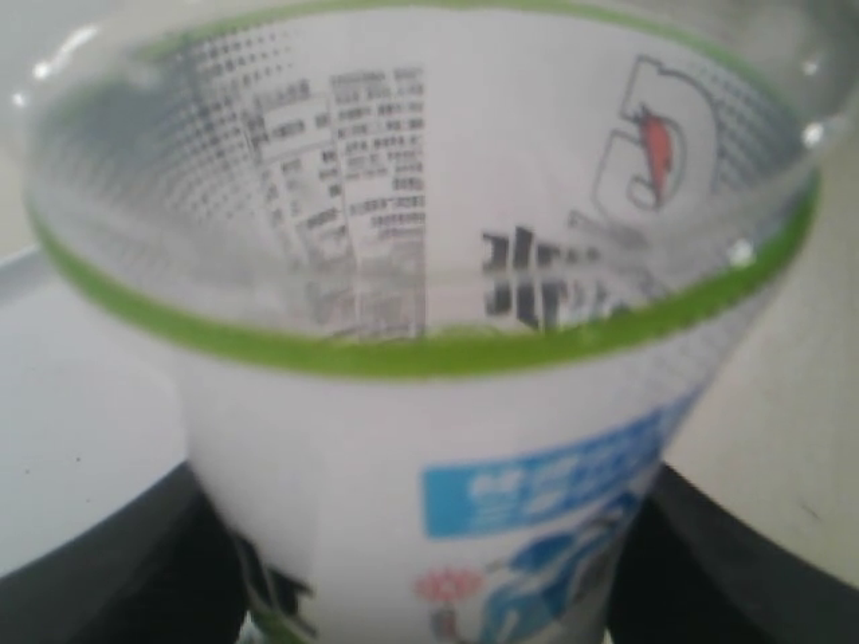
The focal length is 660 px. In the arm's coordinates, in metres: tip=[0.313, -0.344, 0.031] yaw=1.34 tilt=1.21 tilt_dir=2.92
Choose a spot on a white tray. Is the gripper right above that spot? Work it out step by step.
White tray: at (90, 432)
Spot straight below the gripper: (438, 605)
Error right in the picture: about -0.103 m
Error up in the picture: about 0.053 m
Picture right, in the arm's axes = (cos(yaw), sin(yaw)) = (cos(1.34), sin(1.34)) = (0.229, 0.973)
Picture up, in the arm's axes = (-sin(yaw), cos(yaw)) = (-0.973, 0.229)
Move = error right * picture right + error up * picture up = -0.103 * (0.229, 0.973) + 0.053 * (-0.973, 0.229) = (-0.075, -0.088) m
Goal = tip + move = (0.313, -0.344) + (-0.075, -0.088) = (0.238, -0.432) m
Length of the move = sqrt((-0.075)^2 + (-0.088)^2) = 0.116 m
Lined up (within 0.02 m)? 0.116 >= 0.02, so no
